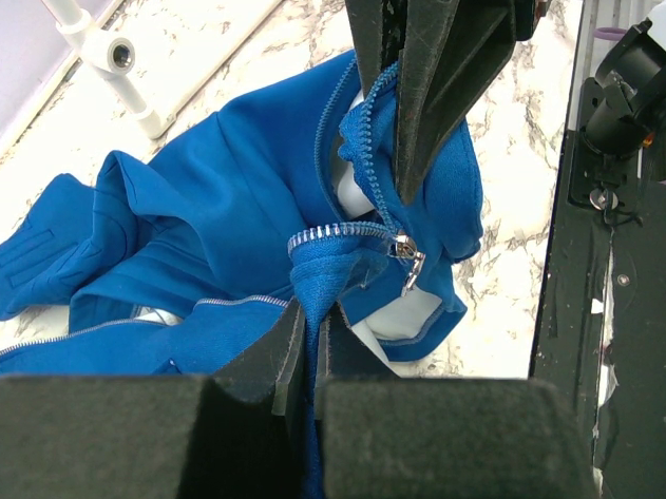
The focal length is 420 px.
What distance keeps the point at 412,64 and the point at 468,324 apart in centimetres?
34.4

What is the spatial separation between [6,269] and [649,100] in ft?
2.220

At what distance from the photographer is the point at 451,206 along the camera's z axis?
18.6 cm

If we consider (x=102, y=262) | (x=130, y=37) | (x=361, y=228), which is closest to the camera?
(x=361, y=228)

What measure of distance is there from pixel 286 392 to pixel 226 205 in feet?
0.940

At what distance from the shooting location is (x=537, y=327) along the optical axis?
0.425 m

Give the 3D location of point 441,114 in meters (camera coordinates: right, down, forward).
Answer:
(0.044, -0.054, 0.166)

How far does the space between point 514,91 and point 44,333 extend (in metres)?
0.654

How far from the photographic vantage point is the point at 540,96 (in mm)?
549

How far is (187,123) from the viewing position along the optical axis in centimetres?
57.3

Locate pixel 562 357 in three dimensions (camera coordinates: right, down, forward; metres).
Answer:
(0.230, 0.108, 0.410)

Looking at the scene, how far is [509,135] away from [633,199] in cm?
16.0

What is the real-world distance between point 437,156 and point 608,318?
0.363 metres

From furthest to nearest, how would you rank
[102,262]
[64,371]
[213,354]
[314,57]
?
[314,57] → [102,262] → [64,371] → [213,354]

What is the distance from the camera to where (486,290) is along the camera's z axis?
17.50 inches

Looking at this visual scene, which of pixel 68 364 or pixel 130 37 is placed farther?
pixel 130 37

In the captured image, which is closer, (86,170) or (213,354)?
(213,354)

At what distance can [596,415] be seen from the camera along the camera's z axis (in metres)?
0.384

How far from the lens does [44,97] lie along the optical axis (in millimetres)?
618

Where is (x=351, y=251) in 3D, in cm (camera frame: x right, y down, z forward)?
(0.6, 0.1, 12.5)

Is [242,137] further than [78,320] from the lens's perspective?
No

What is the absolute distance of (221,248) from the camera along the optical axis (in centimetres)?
33.7

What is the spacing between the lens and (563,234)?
1.521 feet
